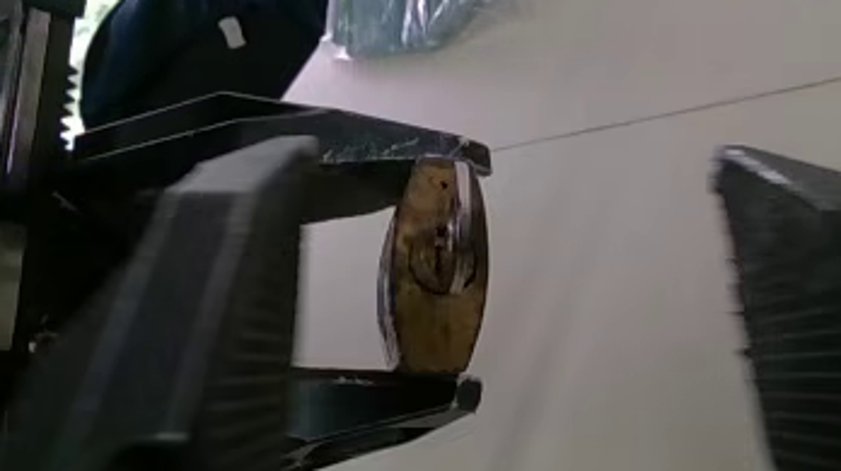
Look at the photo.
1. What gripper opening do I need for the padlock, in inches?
0.6 inches
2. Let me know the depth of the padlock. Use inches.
5.0 inches
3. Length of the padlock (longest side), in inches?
1.1 inches
